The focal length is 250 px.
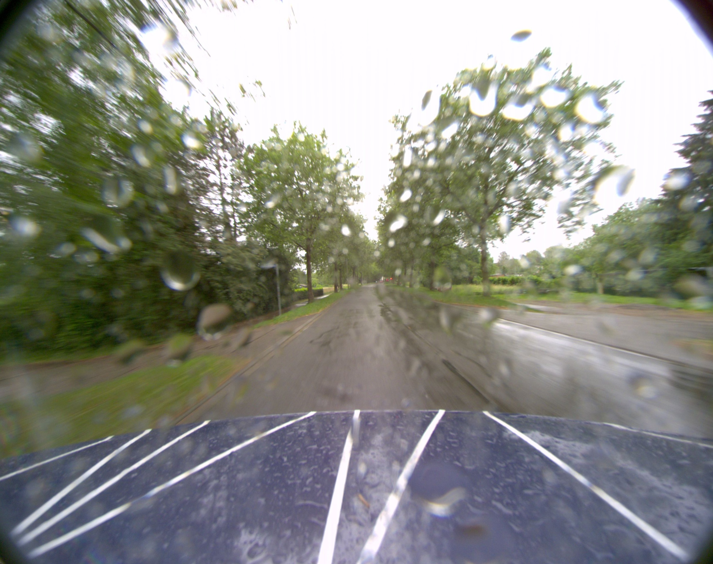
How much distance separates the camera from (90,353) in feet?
38.9

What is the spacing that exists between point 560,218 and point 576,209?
38.5 inches

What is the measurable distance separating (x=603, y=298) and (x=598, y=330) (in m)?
20.1

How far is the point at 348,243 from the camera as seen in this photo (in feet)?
120

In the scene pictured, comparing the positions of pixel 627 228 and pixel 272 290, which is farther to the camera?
pixel 627 228

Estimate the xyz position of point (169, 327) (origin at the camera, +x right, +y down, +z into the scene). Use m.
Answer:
(-10.20, 2.28, 13.54)

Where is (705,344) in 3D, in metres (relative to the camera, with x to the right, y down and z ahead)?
(8.40, 1.43, 6.05)

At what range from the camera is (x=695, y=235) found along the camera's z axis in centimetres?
2526

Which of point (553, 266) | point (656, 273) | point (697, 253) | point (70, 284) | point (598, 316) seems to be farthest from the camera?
point (553, 266)

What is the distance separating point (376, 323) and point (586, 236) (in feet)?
267

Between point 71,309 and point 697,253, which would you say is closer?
point 71,309

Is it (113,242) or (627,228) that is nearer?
(113,242)

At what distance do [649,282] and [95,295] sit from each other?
41.8 meters

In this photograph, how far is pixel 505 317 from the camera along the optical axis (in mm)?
9999

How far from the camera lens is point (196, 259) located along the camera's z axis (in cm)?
1359

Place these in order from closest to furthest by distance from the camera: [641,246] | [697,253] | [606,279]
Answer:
[697,253]
[606,279]
[641,246]

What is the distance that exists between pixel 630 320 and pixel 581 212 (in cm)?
903

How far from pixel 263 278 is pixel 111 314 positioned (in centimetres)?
1144

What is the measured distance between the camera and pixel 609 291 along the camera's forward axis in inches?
1025

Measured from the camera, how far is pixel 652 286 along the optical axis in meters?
22.9

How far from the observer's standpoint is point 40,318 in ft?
33.6

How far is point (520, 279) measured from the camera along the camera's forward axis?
139 feet

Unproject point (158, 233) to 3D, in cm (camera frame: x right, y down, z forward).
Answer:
(-1077, -277, 1352)
